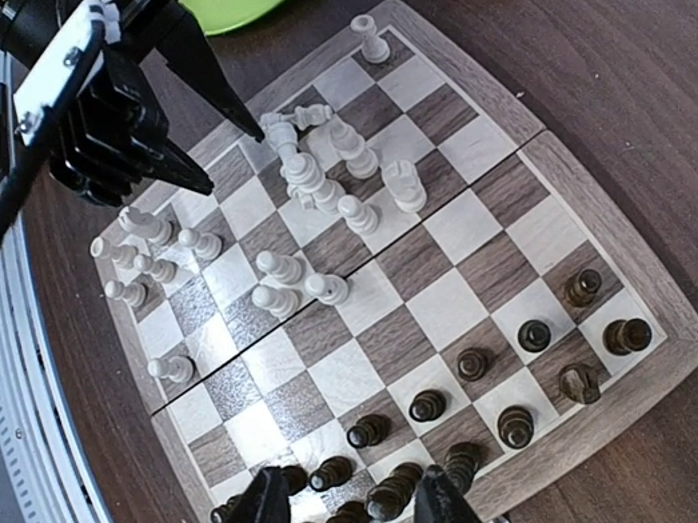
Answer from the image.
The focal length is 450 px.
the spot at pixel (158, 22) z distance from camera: 159 mm
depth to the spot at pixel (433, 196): 229 mm
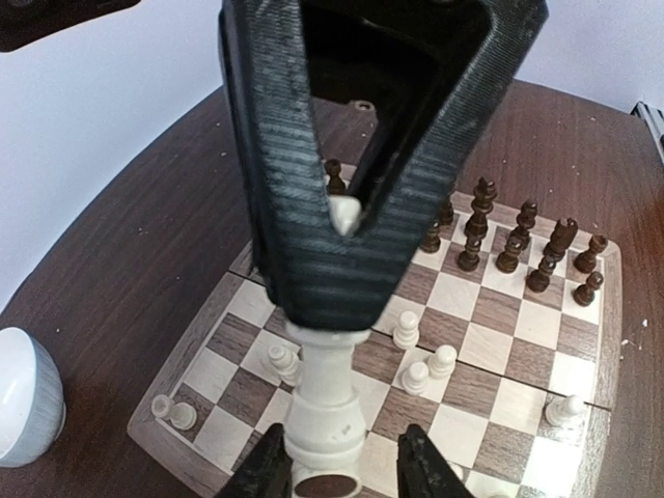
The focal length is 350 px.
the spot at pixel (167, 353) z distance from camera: 249 mm
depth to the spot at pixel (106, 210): 377 mm
